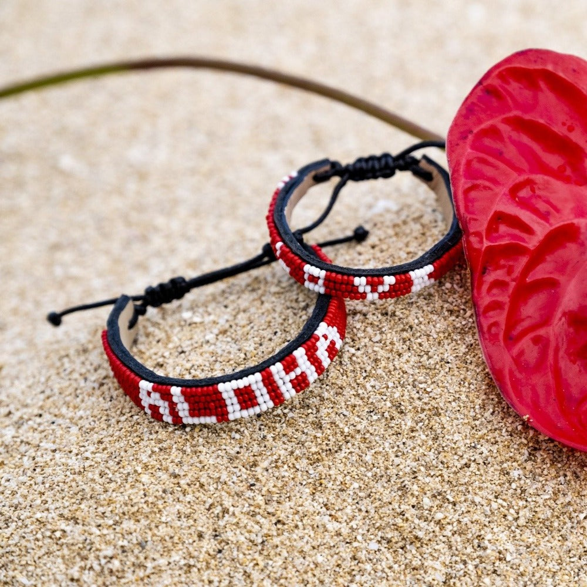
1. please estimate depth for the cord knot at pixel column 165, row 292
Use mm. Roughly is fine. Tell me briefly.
Roughly 299 millimeters from the viewpoint.
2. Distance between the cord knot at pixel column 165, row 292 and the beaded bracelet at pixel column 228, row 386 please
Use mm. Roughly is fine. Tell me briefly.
My estimate is 50 millimeters.
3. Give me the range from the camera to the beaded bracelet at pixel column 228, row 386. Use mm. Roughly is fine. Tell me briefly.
The beaded bracelet at pixel column 228, row 386 sits about 260 millimeters away.
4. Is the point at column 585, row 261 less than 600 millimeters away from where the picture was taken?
Yes
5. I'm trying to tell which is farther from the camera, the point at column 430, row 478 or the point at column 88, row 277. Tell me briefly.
The point at column 88, row 277 sits farther back.
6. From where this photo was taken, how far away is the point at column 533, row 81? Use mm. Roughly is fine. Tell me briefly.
About 274 millimeters from the camera.
